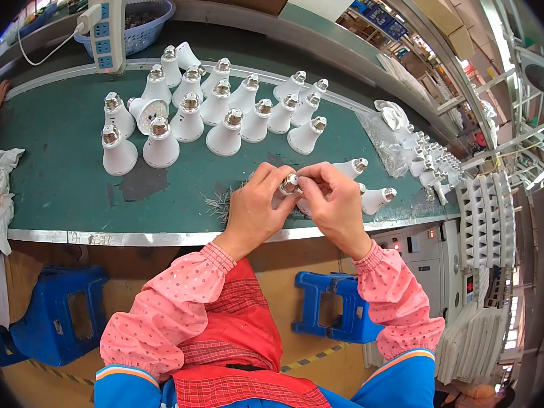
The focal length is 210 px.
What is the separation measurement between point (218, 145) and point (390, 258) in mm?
338

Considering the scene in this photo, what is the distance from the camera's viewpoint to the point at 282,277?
1.270 m

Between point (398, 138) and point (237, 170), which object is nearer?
point (237, 170)

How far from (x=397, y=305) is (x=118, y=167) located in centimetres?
48.9

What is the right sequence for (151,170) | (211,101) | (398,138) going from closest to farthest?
(151,170) < (211,101) < (398,138)

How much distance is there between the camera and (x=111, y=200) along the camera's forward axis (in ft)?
0.858

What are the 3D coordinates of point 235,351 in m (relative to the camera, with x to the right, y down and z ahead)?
(-0.066, 0.263, 0.300)

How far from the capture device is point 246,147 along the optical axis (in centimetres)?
38.9

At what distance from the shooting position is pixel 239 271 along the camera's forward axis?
1.500 ft

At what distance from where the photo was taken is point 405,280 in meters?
0.247

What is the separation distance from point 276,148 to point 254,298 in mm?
342

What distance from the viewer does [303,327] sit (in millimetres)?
1005

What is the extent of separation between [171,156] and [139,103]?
0.135m

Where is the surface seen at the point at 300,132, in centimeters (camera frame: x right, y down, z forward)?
(6.2, -15.6, 43.6)

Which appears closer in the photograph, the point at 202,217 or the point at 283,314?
the point at 202,217

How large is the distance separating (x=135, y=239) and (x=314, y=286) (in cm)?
95.9

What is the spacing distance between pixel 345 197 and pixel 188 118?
0.270 metres

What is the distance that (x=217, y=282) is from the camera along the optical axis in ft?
0.859

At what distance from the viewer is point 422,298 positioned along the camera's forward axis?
0.263 meters

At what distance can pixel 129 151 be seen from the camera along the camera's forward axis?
0.906 feet

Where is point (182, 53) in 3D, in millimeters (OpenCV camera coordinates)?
(-190, -323, 330)

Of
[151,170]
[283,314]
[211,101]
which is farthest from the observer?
[283,314]
